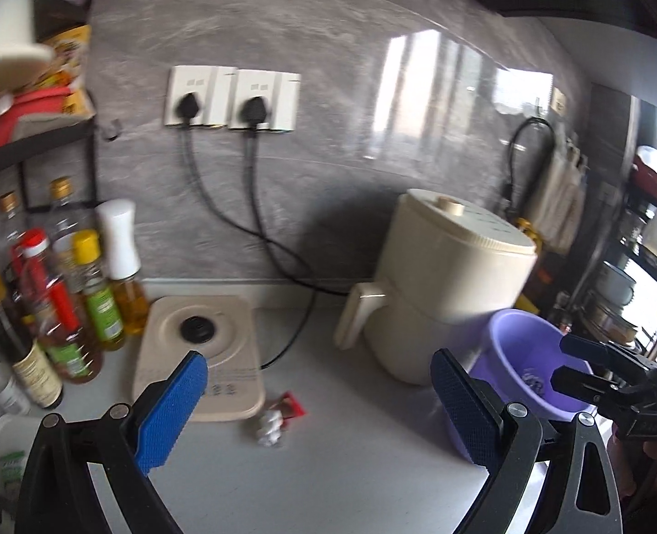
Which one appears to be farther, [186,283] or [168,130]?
[186,283]

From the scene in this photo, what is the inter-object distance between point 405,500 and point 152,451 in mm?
315

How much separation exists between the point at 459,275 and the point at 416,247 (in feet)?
0.23

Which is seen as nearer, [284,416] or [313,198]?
[284,416]

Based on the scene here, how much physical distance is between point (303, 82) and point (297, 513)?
0.53 m

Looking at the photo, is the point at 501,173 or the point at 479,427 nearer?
the point at 479,427

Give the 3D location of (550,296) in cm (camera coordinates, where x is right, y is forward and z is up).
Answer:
(64.0, 62.4, -7.8)

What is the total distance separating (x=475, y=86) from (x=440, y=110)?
10.5 centimetres

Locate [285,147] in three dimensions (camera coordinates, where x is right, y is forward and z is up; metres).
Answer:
(-0.060, 0.376, 0.172)

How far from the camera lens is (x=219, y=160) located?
0.36 metres

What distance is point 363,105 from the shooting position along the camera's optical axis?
0.37m

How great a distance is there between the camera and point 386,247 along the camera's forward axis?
422mm

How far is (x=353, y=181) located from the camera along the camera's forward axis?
0.44 meters

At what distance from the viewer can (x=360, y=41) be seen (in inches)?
12.38

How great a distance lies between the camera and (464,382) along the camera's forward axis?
84 millimetres

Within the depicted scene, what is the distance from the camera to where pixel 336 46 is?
313 millimetres

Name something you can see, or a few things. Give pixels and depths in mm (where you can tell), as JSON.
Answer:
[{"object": "beige hob plate", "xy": [199, 347]}, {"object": "cream appliance", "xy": [451, 274], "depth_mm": 308}, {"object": "bin", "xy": [524, 343], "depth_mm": 346}, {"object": "red wrapper", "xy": [277, 421], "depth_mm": 289}]

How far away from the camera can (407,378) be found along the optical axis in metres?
0.39
